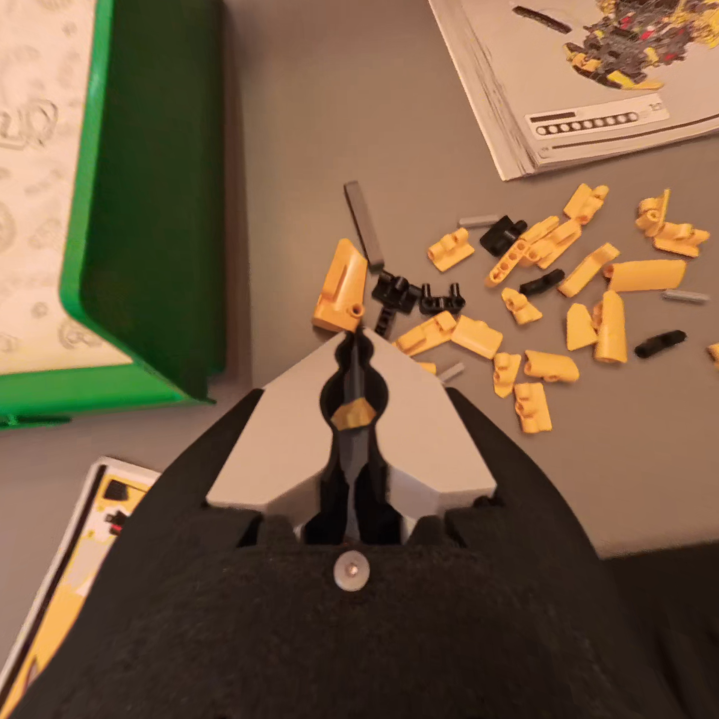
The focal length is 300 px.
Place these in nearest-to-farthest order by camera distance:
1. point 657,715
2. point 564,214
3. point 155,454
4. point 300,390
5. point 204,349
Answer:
1. point 657,715
2. point 300,390
3. point 204,349
4. point 155,454
5. point 564,214

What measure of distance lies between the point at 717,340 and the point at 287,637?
0.25m

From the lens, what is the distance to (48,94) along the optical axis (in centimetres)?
15.6

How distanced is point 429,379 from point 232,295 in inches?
4.83

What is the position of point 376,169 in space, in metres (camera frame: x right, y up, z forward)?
(0.010, 0.116, 0.186)

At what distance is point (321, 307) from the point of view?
6.14 inches

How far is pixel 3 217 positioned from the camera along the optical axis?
0.470 feet

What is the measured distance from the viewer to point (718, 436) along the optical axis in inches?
6.15

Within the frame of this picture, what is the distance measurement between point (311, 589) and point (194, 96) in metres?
0.19

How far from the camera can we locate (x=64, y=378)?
0.351ft

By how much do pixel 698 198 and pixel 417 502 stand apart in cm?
26.1

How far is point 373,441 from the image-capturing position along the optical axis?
0.269 feet

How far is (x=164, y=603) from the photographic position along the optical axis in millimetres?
46

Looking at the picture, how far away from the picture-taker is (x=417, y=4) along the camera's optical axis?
0.21 meters

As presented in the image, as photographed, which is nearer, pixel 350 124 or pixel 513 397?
pixel 513 397

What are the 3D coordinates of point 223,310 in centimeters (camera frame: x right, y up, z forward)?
(-7.2, 2.6, 15.9)

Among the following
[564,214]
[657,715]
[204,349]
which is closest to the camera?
[657,715]

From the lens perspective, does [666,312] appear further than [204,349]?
Yes

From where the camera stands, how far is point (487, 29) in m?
0.20

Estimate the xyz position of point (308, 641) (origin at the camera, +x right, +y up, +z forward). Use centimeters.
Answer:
(-0.7, -4.0, 4.2)

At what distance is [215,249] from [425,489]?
148mm

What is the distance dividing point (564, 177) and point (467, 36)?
11.9 centimetres

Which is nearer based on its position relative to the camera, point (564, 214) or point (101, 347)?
point (101, 347)
